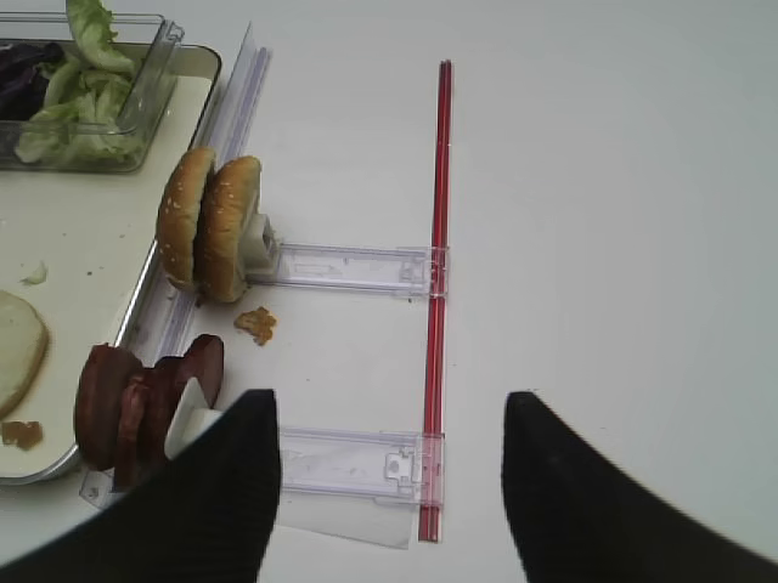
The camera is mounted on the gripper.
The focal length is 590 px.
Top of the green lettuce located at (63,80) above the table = 4 centimeters
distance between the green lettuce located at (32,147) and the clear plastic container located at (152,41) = 12 centimeters
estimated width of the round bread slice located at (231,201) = 2 centimeters
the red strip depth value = 31 centimeters
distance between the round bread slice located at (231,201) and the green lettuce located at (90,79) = 21 centimeters
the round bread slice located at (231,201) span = 8 centimeters
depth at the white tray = 41 centimeters
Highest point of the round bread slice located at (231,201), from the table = 8 centimeters
